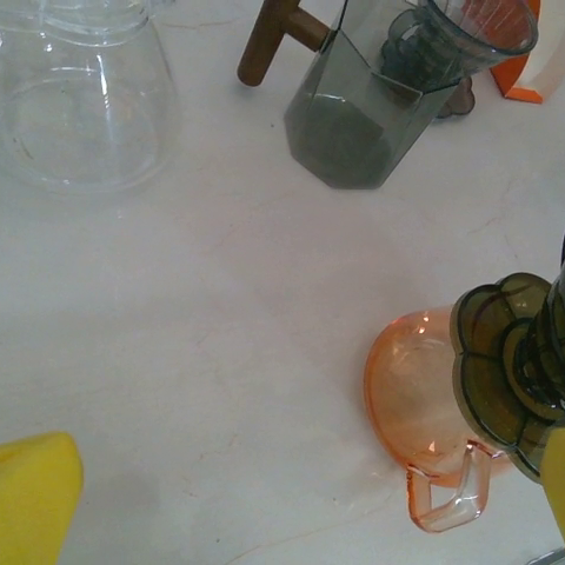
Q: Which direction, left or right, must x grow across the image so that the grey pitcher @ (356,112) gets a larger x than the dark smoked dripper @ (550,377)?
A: left
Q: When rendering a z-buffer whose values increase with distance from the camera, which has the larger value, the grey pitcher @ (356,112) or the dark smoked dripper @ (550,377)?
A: the grey pitcher
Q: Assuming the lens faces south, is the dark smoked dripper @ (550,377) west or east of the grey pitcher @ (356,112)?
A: west
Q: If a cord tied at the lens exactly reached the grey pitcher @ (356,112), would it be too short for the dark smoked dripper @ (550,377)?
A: no
